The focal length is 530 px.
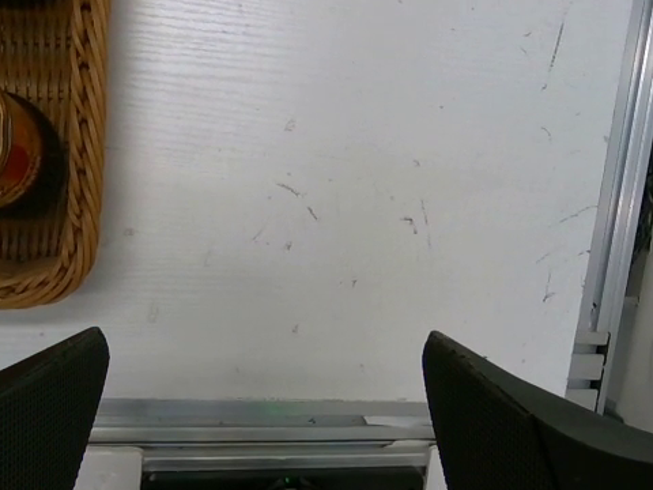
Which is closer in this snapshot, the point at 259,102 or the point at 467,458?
the point at 467,458

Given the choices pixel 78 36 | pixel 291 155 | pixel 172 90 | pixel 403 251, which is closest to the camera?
pixel 78 36

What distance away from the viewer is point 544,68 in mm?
382

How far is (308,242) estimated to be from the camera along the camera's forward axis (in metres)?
0.35

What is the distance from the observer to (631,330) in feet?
1.51

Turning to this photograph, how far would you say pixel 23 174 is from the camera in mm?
233

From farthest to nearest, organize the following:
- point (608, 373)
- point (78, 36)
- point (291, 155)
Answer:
point (608, 373)
point (291, 155)
point (78, 36)

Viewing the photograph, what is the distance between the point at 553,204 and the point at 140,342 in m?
0.30

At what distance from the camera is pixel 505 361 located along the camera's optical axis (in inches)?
15.70

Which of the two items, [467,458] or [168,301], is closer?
[467,458]

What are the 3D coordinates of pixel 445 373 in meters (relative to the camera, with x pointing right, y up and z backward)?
(0.029, -0.031, -0.130)

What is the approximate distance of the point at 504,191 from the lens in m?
0.38

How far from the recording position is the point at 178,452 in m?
0.34

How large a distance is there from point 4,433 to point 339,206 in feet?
0.91

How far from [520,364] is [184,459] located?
25.3cm

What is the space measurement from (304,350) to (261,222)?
0.09 m

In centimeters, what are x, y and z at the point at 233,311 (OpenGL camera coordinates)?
(-6.1, -4.3, -34.0)

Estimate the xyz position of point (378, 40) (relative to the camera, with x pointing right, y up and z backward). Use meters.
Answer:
(0.032, 0.129, -0.348)

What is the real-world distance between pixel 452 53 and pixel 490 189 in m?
0.09

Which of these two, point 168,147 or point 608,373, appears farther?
point 608,373

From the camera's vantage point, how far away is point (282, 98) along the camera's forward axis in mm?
335

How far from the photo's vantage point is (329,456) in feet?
1.21

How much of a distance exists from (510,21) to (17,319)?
0.37m
